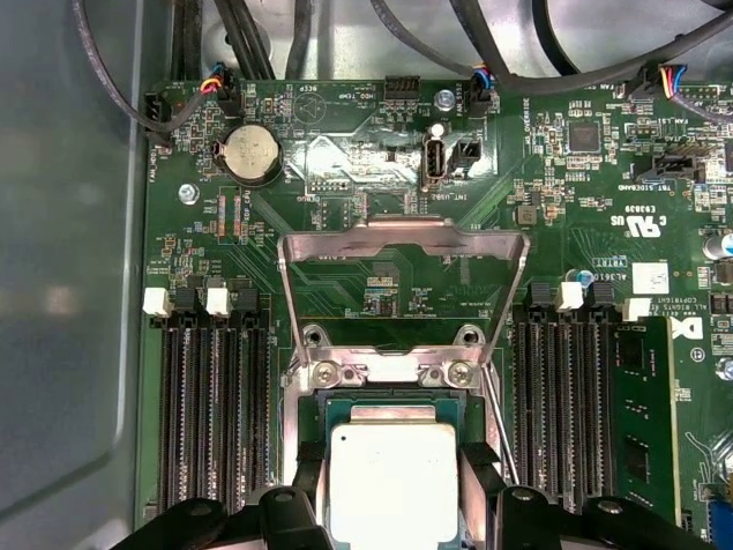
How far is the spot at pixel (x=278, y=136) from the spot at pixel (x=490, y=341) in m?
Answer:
0.105 m
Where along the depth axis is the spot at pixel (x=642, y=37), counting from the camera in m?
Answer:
0.187 m
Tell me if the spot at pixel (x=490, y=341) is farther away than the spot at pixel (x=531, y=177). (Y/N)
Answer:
N
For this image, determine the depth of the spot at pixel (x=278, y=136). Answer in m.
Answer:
0.170 m
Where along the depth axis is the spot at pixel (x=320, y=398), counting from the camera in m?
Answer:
0.157 m
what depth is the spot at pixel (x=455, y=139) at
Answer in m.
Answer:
0.170 m
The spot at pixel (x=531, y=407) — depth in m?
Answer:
0.158 m
